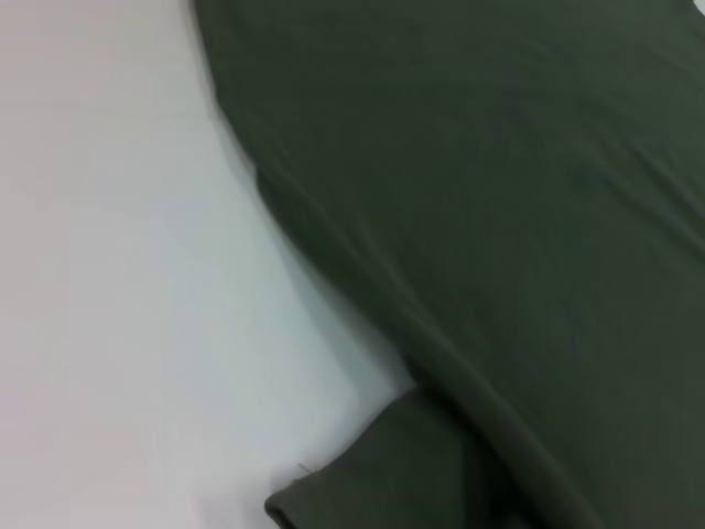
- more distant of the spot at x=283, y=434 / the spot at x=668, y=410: spot at x=668, y=410
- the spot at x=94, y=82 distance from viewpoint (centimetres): 32
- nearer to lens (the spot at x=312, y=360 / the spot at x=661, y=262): spot at x=312, y=360
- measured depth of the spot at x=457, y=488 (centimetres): 23
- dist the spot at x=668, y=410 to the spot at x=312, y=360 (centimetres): 15
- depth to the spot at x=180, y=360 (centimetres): 24
